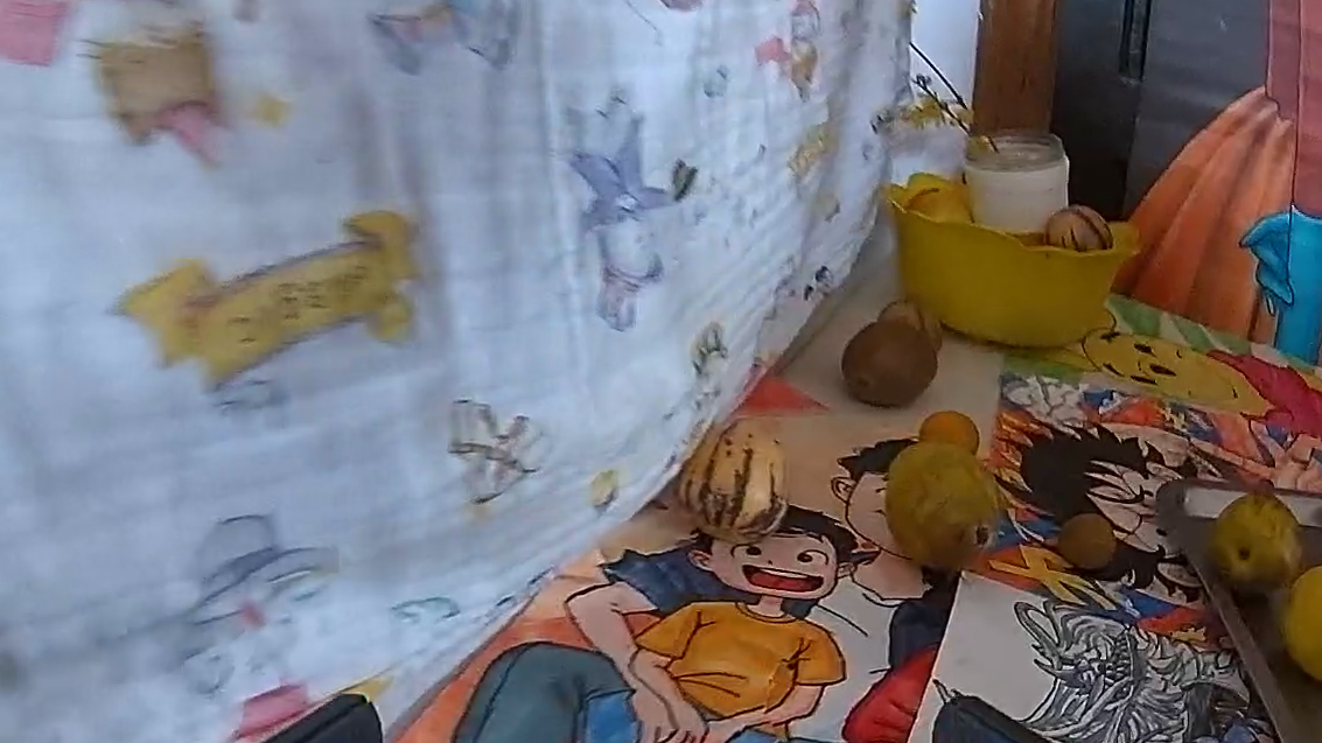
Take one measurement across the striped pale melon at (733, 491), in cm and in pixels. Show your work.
Actual size: about 5.1 cm
Endpoints: (697, 528), (781, 444)
Size in pixels = sqrt((781 - 697)^2 + (528 - 444)^2) = 119 px
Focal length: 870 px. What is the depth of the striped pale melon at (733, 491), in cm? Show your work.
Distance from the camera = focal length * actual size / size in pixels = 870 * 5.1 / 119 = 37.3 cm
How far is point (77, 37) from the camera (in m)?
0.097
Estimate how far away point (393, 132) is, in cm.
16.5
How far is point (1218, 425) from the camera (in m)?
0.505
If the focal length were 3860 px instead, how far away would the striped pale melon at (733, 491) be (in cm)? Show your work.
Distance from the camera = focal length * actual size / size in pixels = 3860 * 5.1 / 119 = 165.4 cm
